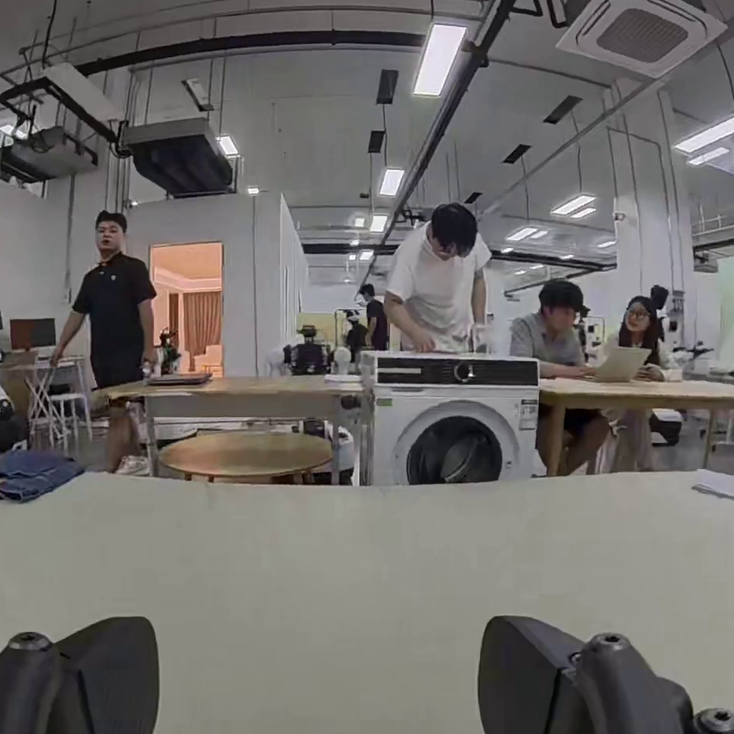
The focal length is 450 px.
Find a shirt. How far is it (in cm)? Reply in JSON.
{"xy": [434, 285], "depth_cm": 188.9}
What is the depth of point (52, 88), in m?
3.161
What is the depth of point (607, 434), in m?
2.183
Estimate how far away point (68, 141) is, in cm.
434.8
